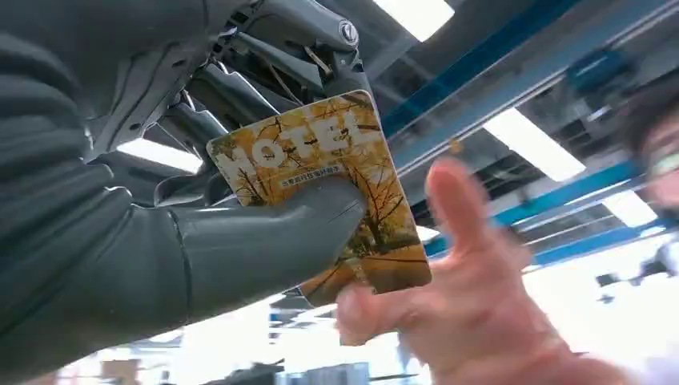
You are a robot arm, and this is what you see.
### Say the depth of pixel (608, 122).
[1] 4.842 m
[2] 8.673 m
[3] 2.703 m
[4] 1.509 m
4

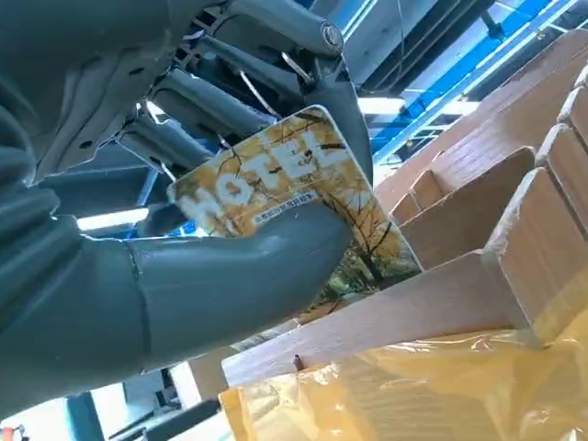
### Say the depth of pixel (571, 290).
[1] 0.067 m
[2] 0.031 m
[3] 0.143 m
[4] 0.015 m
1

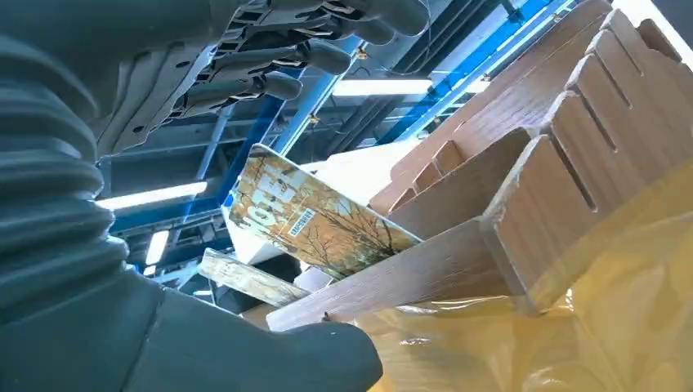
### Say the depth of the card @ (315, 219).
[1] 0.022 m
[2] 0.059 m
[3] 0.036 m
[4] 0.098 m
4

